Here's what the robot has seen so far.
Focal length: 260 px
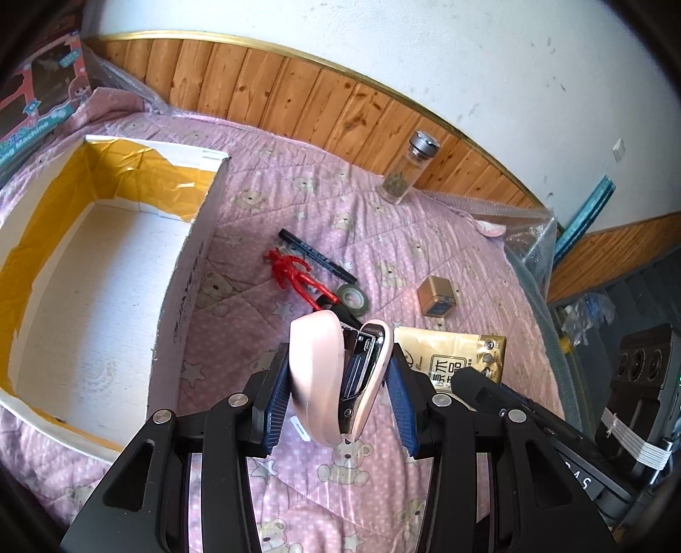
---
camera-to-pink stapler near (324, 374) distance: 9.7cm
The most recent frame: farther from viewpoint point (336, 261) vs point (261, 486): point (336, 261)
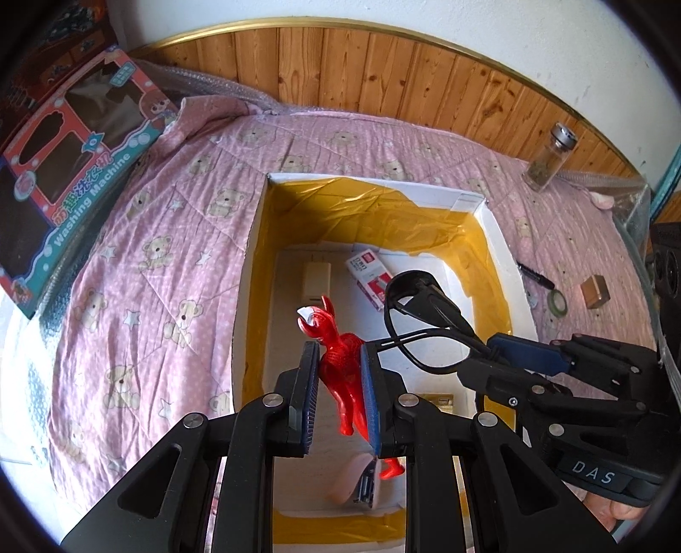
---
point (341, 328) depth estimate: 28.0cm
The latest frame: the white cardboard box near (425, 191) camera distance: 23.4cm
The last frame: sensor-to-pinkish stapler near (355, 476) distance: 18.9cm
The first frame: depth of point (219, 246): 32.8cm
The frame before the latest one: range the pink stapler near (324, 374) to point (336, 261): 31.2cm
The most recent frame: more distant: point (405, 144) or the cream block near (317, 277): point (405, 144)
